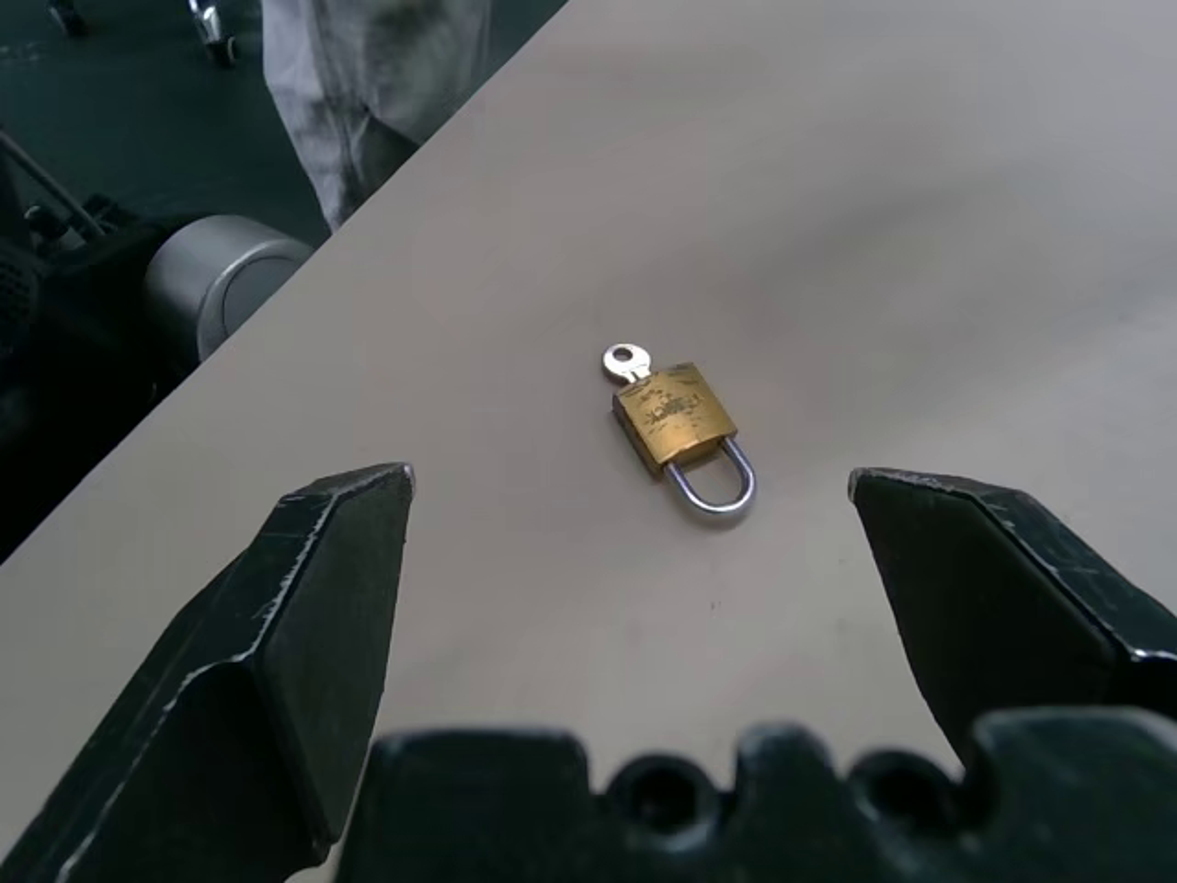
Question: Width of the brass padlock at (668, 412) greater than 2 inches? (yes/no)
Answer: no

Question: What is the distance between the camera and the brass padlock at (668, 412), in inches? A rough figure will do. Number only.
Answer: 7

